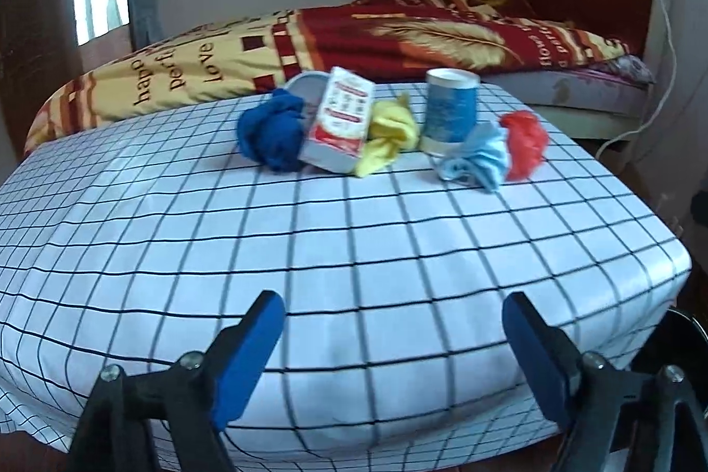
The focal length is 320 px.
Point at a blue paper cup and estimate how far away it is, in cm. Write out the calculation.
Pixel: (449, 110)
Edges: (424, 114), (477, 119)
Apparent span = sqrt((477 - 424)^2 + (119 - 114)^2) = 53 px
Real span: about 5.6 cm
Distance from the camera = focal length * real span / apparent span = 320 * 5.6 / 53 = 33.8 cm
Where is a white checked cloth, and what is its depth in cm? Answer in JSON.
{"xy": [346, 271], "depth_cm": 21.2}
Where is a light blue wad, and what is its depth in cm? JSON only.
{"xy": [481, 162], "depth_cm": 27.7}
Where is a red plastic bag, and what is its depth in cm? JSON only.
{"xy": [524, 145], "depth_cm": 28.0}
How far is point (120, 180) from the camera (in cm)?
30.3
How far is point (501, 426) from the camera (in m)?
0.290
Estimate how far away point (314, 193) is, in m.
0.284
